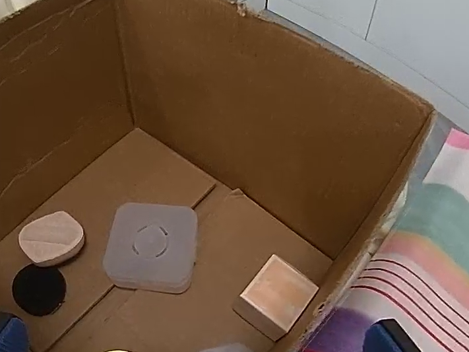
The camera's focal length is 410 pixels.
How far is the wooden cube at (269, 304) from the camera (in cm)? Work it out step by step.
Physical size ~ 6.0 cm
Endpoints: (254, 325), (297, 269)
Size in the image = sqrt((297 - 254)**2 + (325 - 269)**2) = 71 px
Depth = focal length * physical size / size in the image = 410 * 6.0 / 71 = 34.6 cm
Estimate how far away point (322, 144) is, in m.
0.300
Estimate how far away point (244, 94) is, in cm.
32.5
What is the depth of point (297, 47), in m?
0.256
